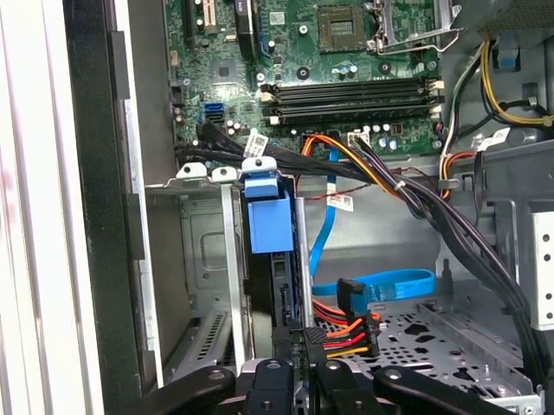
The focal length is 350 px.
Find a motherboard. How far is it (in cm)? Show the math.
Position in the image: (287, 69)
Edge pixels: (170, 77), (438, 77)
Size in the image = 438 - 170 = 268 px
True size ~ 24.2 cm
Distance = focal length * true size / size in the image = 350 * 24.2 / 268 = 31.6 cm
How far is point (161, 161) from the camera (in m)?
0.26
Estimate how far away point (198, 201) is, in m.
0.33
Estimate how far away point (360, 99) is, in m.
0.31
